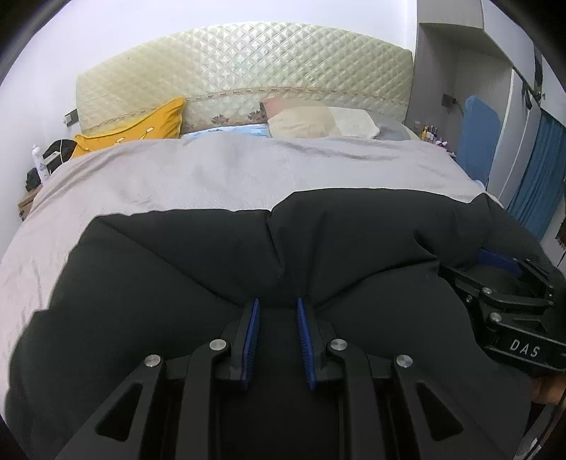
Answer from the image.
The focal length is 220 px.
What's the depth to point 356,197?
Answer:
11.8cm
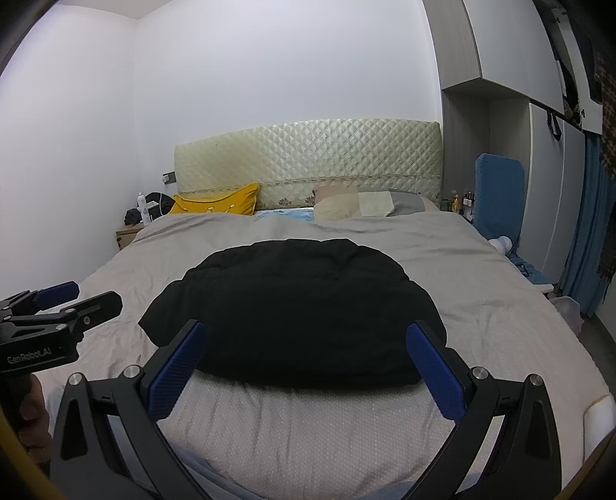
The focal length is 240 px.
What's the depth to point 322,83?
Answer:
116.8cm
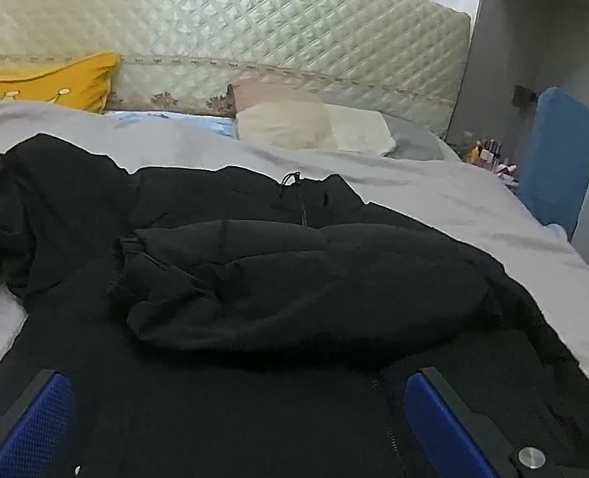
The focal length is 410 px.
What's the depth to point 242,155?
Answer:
79.3cm
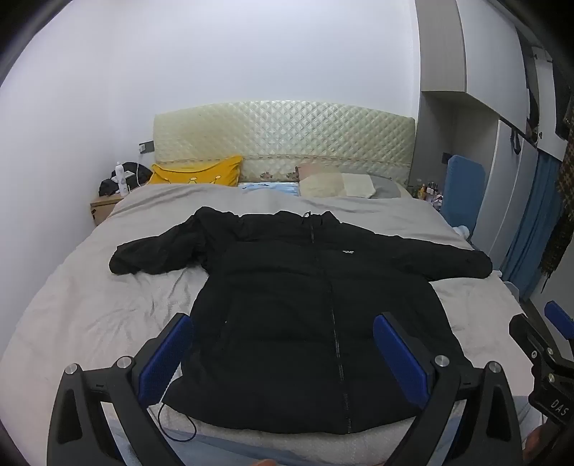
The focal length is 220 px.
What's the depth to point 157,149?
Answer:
122.0cm
